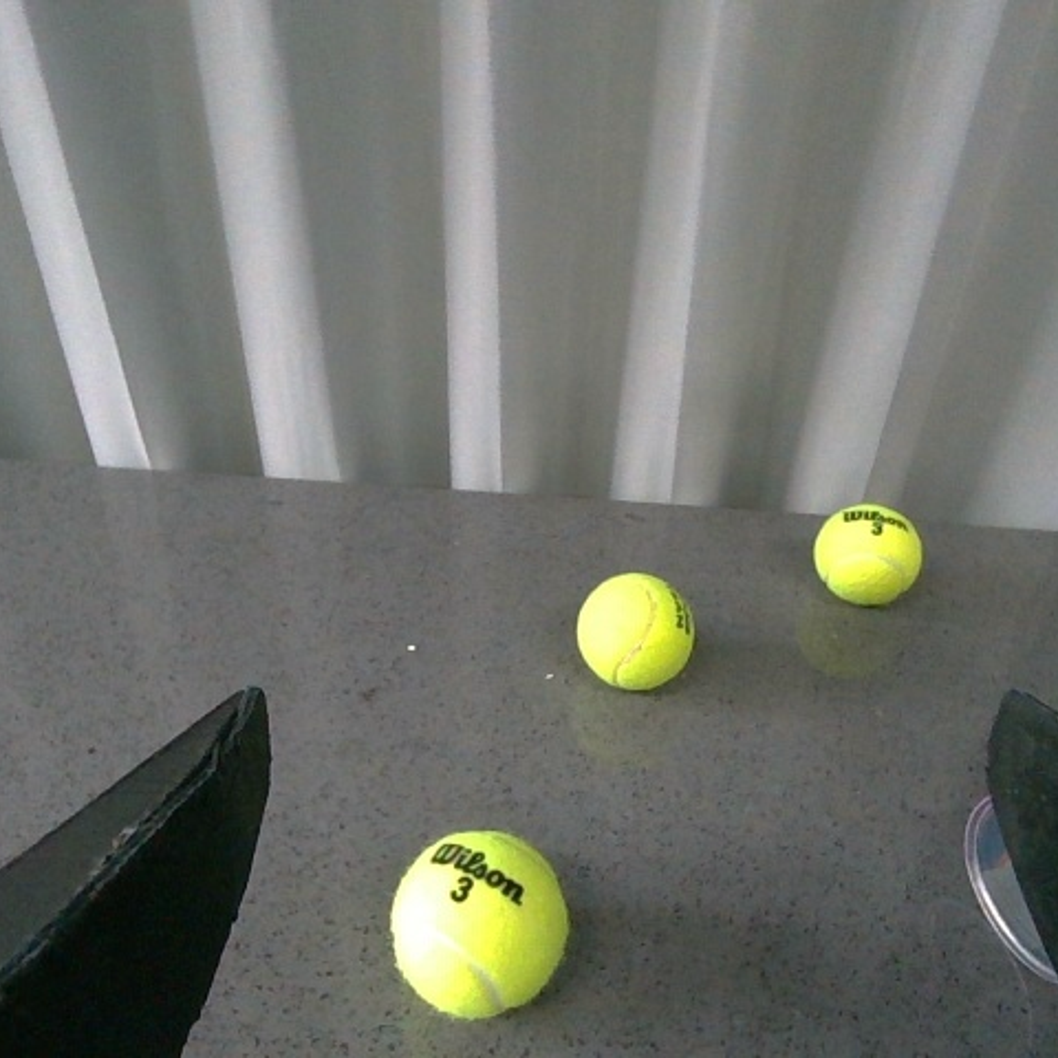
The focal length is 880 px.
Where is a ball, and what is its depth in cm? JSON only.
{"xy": [481, 909], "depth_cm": 31.7}
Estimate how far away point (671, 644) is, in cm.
48.8
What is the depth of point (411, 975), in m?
0.322
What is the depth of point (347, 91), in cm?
56.7
